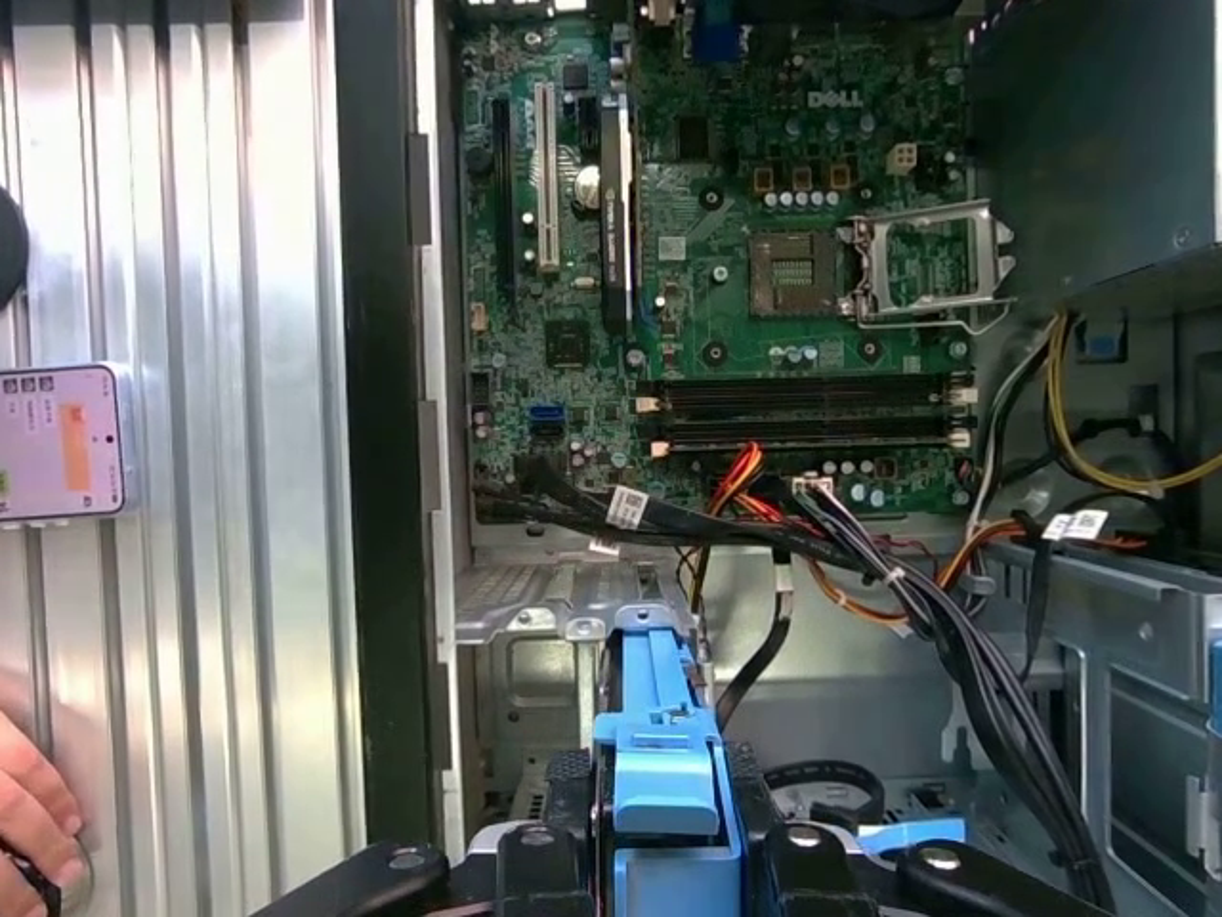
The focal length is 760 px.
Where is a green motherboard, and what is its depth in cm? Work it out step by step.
Position in the image: (757, 151)
Endpoints: (716, 63), (716, 474)
Apparent size = 474 - 63 = 411 px
True size ~ 19.8 cm
Distance from the camera = focal length * true size / apparent size = 760 * 19.8 / 411 = 36.6 cm
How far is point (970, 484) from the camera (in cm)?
36.5
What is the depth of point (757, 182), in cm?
35.9
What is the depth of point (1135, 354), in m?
0.38
